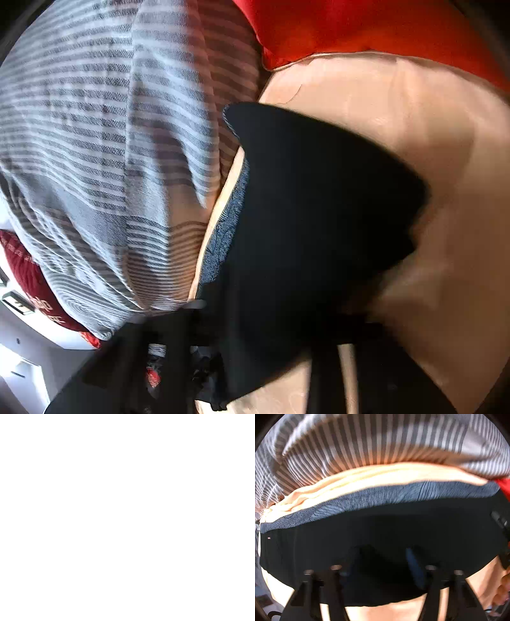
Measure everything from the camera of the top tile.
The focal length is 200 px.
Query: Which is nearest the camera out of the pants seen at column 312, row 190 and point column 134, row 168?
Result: Should be the pants seen at column 312, row 190.
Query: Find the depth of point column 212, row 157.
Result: Roughly 0.192 meters from the viewpoint.
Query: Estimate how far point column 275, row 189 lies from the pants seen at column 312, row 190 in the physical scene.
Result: Around 0.025 meters, point to point.
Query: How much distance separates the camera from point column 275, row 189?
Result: Its depth is about 0.114 meters.
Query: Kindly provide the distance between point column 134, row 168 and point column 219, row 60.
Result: It's about 0.137 meters.
